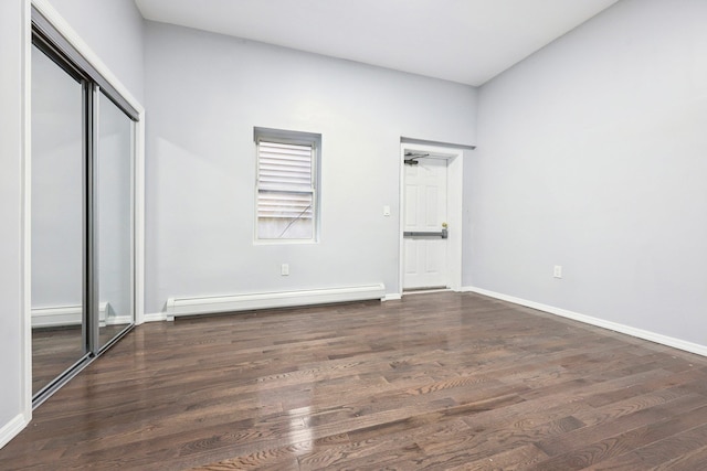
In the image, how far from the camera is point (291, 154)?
147 inches

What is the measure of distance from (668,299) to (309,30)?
13.2 ft

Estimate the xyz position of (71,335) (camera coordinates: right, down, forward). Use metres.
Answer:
(-1.78, 0.63, 1.97)

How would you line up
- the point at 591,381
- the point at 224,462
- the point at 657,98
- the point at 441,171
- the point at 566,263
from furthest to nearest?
1. the point at 441,171
2. the point at 566,263
3. the point at 657,98
4. the point at 591,381
5. the point at 224,462

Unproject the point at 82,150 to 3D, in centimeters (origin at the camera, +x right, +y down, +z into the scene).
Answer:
(-178, -56, 205)

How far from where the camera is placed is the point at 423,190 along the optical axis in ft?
14.9

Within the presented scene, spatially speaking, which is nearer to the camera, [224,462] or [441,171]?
[224,462]

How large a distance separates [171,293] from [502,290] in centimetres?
388

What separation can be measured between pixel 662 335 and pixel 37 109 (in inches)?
177

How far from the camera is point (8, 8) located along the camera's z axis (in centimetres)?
131

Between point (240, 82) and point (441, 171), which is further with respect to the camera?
point (441, 171)

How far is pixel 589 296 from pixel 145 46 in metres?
4.99

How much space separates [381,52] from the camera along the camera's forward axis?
3.61m

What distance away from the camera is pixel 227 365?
82.4 inches

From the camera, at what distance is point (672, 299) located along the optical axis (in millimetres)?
2482

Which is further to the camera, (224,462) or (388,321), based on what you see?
(388,321)

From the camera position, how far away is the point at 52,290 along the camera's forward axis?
178 centimetres

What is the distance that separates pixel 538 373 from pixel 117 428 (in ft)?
7.66

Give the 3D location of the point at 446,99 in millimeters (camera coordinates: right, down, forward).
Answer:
(1291, -1879, 4312)

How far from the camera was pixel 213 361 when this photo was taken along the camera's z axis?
2162 millimetres

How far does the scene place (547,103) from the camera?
3510 millimetres

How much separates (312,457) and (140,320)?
257cm

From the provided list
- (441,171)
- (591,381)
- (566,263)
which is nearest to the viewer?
(591,381)
